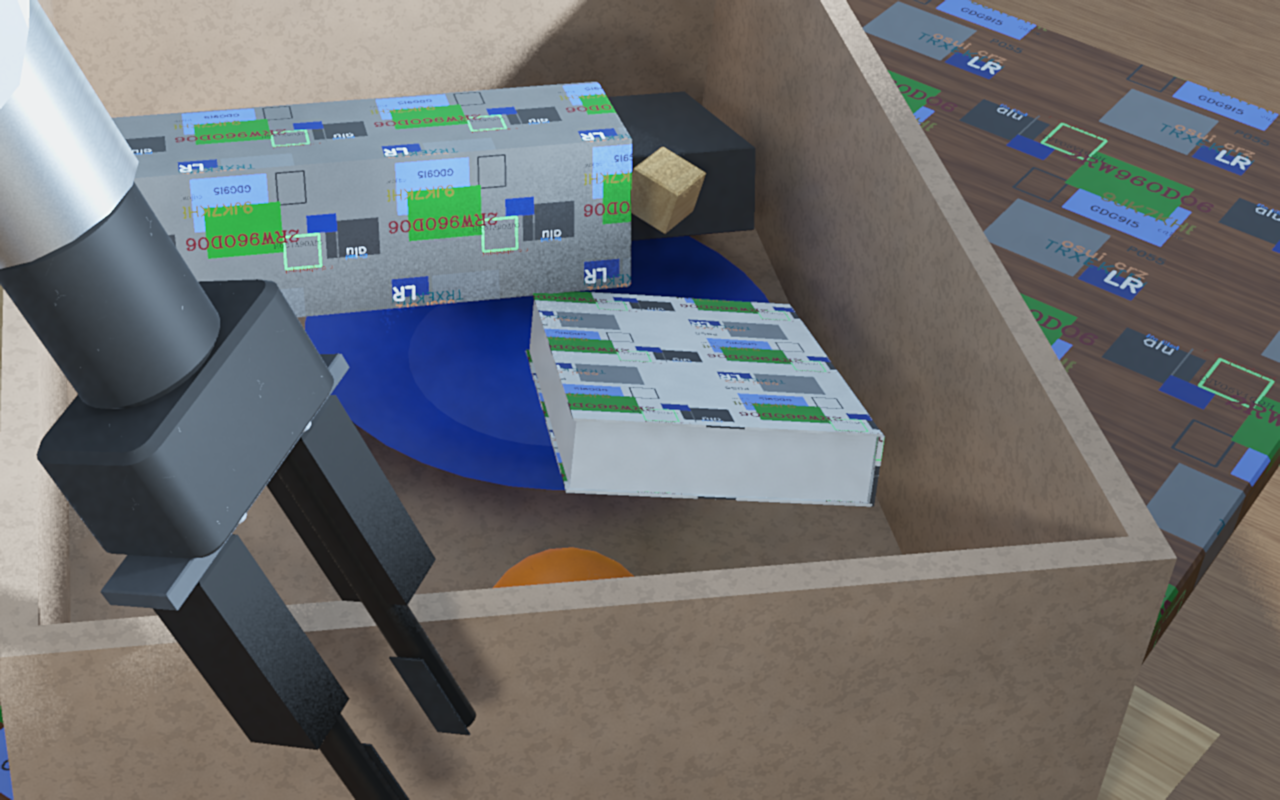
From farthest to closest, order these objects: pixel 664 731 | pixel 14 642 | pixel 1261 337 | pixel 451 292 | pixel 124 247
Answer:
pixel 1261 337 > pixel 451 292 > pixel 664 731 > pixel 14 642 > pixel 124 247

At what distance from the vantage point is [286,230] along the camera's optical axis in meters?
0.899

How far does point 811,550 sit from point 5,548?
1.337 ft

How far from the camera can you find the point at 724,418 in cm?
80.2

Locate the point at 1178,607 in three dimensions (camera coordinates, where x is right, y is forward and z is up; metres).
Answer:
(0.257, 1.022, -0.099)

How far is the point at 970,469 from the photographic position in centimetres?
90.6

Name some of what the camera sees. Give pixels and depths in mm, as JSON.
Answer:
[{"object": "block", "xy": [664, 189], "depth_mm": 1045}, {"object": "box", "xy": [397, 195], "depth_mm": 903}]

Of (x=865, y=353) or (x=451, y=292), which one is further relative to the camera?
(x=865, y=353)

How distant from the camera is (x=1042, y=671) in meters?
0.777

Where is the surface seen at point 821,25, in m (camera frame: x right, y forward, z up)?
(0.090, 1.064, 0.186)

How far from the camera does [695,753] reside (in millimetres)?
765

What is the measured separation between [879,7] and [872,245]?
46.6 cm

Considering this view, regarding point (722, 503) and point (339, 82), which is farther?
point (339, 82)

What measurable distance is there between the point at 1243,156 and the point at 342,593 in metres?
0.859

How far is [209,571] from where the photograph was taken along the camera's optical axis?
1.794 feet

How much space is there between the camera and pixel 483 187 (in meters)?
0.910

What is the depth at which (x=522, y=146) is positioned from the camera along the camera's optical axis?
90.6cm

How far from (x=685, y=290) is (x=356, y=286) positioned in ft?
0.834
